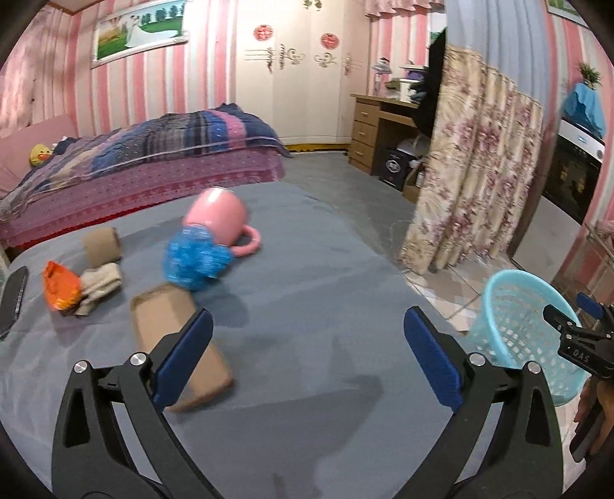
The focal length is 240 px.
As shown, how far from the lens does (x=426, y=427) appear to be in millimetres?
135

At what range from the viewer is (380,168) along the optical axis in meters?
2.019

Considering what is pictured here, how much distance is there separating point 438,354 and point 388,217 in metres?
1.482

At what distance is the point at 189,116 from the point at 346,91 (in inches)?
71.50

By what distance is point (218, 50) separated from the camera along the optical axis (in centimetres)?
198.8

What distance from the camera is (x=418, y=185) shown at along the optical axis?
1.664 m

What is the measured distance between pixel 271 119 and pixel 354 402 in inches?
102.12

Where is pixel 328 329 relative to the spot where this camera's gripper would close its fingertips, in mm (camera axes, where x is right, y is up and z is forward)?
(21, -48, 88)

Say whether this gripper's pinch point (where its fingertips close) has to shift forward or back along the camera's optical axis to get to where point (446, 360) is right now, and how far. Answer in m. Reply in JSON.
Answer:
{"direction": "back", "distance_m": 0.065}

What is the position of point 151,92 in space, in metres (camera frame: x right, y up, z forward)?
(-1.873, 1.822, 1.944)

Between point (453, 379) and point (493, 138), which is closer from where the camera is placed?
point (453, 379)

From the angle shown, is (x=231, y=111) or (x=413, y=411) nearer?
(x=413, y=411)

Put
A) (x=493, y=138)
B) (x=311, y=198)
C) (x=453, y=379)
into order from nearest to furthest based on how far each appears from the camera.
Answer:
1. (x=453, y=379)
2. (x=311, y=198)
3. (x=493, y=138)

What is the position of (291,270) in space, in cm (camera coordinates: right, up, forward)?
(-1.8, -3.1, 28.1)

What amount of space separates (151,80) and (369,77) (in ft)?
8.802

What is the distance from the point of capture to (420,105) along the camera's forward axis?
1.227 meters

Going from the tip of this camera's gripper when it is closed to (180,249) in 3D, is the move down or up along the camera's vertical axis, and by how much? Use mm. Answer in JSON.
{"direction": "up", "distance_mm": 29}

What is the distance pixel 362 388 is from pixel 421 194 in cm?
79.0

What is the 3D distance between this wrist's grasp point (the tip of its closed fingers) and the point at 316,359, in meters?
0.092

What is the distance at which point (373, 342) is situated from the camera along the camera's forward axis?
207mm

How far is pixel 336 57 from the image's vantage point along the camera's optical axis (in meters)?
2.065

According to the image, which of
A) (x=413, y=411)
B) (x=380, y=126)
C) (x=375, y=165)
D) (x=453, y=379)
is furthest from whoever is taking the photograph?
(x=375, y=165)

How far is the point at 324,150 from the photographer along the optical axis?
2694 mm

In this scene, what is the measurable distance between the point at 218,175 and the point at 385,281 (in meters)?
1.027

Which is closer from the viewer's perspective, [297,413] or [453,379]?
[453,379]

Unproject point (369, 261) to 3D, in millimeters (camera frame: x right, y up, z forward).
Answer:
(80, -22, 295)

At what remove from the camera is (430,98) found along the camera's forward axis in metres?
1.130
